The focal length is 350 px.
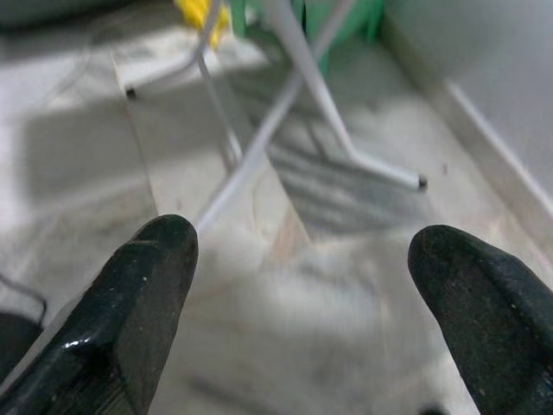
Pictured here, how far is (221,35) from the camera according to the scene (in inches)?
39.47

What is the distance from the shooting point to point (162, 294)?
7.3 cm

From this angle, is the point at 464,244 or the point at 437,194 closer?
the point at 464,244

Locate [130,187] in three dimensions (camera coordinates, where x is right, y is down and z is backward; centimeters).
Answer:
(-35.2, -4.7, -81.0)

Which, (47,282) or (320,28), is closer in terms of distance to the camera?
(320,28)

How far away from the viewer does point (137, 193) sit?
804 millimetres

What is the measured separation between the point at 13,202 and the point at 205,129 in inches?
18.69

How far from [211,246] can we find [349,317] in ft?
1.043

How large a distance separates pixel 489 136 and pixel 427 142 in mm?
136

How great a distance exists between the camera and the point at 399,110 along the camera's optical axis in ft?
2.995

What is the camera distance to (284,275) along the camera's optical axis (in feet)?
2.353

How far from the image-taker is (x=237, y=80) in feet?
3.051

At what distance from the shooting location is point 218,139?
2.799 feet

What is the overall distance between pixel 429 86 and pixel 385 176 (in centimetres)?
32.0

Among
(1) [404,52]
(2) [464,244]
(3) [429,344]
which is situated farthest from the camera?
(1) [404,52]

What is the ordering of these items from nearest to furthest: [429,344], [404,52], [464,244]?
[464,244] < [429,344] < [404,52]

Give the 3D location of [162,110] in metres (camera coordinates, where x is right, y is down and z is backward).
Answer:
(-0.301, -0.248, -0.886)

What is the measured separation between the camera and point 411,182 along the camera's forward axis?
78.7 centimetres

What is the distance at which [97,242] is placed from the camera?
2.492 ft

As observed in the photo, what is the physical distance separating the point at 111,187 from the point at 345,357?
2.086 ft

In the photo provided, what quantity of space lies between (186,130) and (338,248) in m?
0.470

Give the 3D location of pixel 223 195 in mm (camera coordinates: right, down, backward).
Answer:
(-118, -23, -718)
